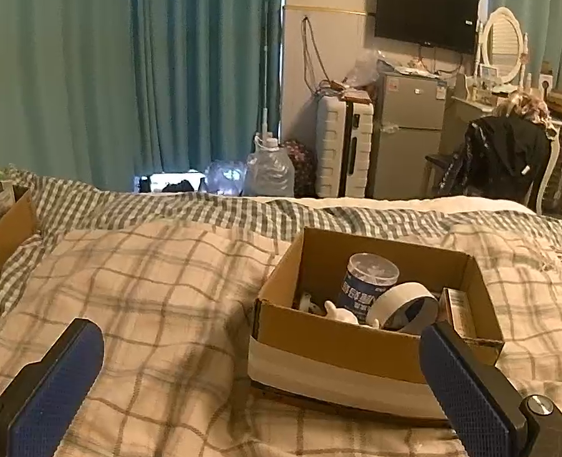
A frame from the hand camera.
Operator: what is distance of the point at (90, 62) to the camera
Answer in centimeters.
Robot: Its depth is about 148 centimeters.
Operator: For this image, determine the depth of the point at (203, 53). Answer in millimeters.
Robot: 2165 millimeters or so.
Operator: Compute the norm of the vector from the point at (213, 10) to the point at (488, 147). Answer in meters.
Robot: About 1.75 meters.
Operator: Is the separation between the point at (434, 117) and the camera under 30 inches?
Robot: No.
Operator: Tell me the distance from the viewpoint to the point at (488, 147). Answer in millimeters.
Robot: Close to 1379 millimeters.
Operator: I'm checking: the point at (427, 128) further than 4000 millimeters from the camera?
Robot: No.
